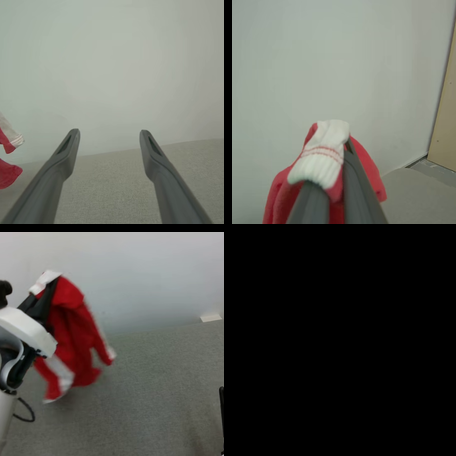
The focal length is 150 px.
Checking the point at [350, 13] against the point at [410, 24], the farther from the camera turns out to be the point at [410, 24].
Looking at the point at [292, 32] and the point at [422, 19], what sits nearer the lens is the point at [292, 32].
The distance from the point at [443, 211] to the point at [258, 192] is 623mm.
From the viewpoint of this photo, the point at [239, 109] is 444mm away.
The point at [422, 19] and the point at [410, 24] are 96mm apart.
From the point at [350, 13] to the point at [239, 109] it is 525mm.
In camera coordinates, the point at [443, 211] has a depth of 505mm.
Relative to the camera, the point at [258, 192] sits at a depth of 535mm.
